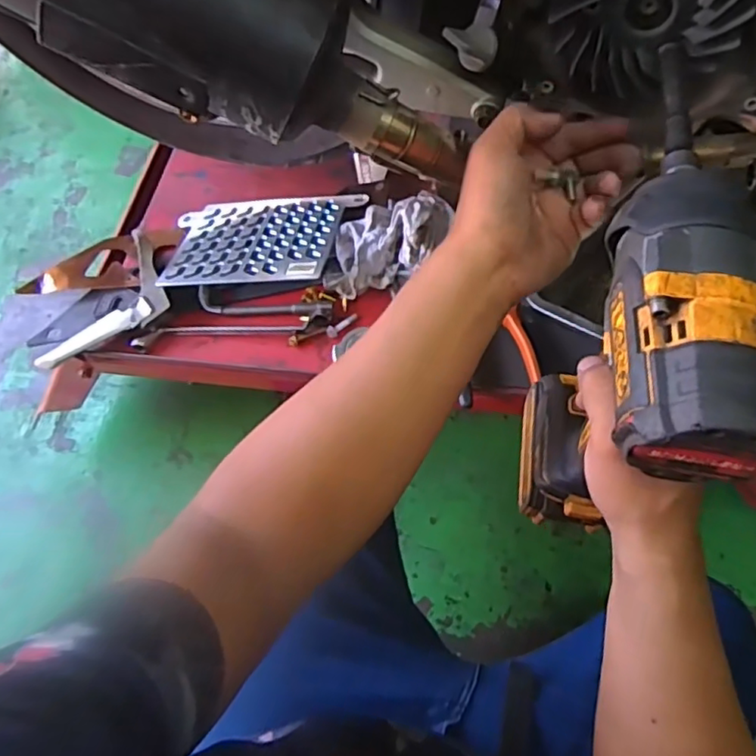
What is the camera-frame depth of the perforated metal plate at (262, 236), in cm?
65.0
